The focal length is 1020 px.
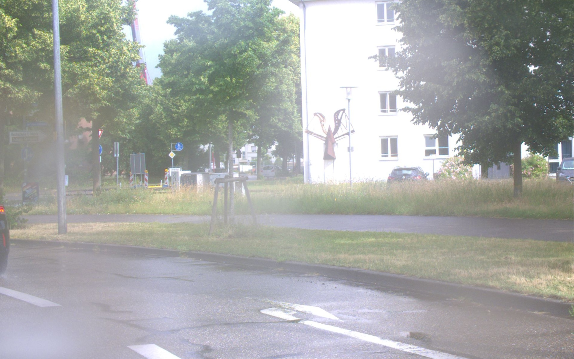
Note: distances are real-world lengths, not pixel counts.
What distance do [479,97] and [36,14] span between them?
11.7 m

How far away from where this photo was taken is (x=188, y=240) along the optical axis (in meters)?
19.7

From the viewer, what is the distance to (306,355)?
27.1 ft

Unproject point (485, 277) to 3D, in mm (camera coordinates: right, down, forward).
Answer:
(2425, 1217, 12415)

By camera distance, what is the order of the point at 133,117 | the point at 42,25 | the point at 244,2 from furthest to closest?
the point at 133,117, the point at 42,25, the point at 244,2

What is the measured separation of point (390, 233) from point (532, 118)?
8.97 meters

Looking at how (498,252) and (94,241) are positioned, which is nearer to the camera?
(498,252)

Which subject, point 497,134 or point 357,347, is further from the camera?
point 497,134

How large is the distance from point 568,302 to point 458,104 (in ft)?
54.8

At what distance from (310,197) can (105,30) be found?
24.2 ft

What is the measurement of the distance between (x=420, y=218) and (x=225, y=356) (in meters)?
16.8

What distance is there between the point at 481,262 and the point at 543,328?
4.97 meters

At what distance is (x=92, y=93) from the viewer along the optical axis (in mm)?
25996

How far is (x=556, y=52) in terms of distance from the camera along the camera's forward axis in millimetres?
25684

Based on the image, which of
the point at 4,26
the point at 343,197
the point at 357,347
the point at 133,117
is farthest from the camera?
the point at 133,117

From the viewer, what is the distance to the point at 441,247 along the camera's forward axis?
56.3 feet

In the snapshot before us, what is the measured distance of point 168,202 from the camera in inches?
1346

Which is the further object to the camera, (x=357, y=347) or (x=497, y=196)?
(x=497, y=196)

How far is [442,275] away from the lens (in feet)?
42.1

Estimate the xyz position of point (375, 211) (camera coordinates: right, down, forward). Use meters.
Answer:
(2.39, 0.92, 27.11)

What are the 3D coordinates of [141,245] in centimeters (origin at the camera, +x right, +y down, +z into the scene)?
(-277, 133, 1972)

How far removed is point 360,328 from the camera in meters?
9.58

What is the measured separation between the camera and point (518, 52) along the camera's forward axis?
24753 millimetres
